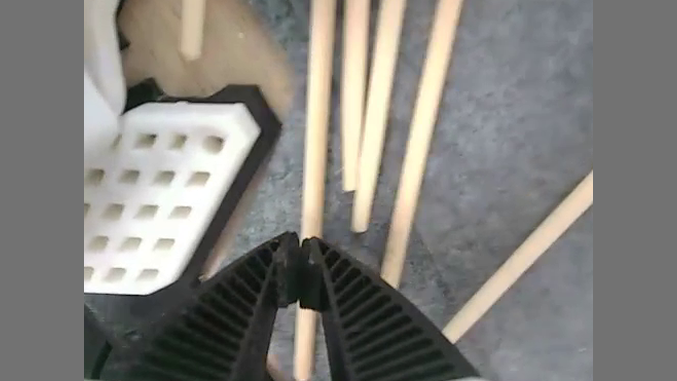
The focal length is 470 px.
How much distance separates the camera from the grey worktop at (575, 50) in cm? 11.9 cm
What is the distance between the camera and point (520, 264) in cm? 14.3 cm
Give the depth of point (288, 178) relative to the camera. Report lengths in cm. 13.6 cm
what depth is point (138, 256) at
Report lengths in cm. 13.4 cm
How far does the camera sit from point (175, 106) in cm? 12.0 cm
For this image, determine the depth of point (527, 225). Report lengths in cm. 13.8 cm
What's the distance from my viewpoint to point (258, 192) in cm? 13.8 cm
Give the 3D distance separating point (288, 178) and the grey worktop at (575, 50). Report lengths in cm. 8.3 cm
